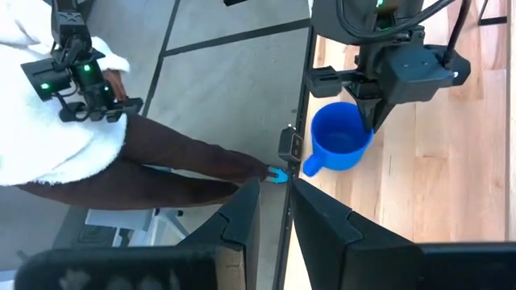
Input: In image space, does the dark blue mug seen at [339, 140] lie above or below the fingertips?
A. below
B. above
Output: B. above
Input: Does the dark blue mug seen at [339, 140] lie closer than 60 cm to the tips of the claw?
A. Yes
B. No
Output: A. Yes
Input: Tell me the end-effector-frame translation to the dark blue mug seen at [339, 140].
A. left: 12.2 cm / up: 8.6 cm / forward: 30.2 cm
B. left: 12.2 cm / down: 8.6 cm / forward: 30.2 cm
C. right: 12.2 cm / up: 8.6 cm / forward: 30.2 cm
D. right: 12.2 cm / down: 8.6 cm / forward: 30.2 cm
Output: D. right: 12.2 cm / down: 8.6 cm / forward: 30.2 cm
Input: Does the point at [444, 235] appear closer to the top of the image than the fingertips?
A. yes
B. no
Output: B. no
